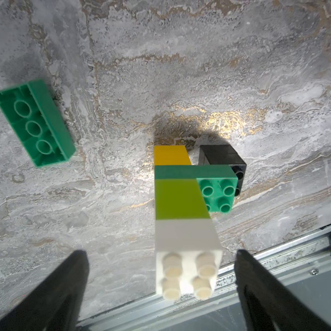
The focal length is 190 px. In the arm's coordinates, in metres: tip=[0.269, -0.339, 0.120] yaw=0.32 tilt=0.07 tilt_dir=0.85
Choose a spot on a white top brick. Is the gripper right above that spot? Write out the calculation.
White top brick: pixel (187, 272)
Going straight down, the gripper lands at: (162, 262)
Offset right in the picture ≈ 0.011 m
Offset up in the picture ≈ 0.002 m
Picture right, in the arm's axes = (cos(yaw), sin(yaw)) = (cos(0.32), sin(0.32)) = (0.949, 0.315)
Picture up, in the arm's axes = (-sin(yaw), cos(yaw)) = (-0.315, 0.949)
Move = offset right · picture right + offset up · picture up = 0.011 · (0.949, 0.315) + 0.002 · (-0.315, 0.949) = (0.010, 0.005) m
Goal = tip + move = (0.269, -0.339) + (0.010, 0.005) = (0.279, -0.334) m
Distance to move = √(0.010² + 0.005²) = 0.011 m
Lined up (within 0.02 m)? 0.011 < 0.02, so yes
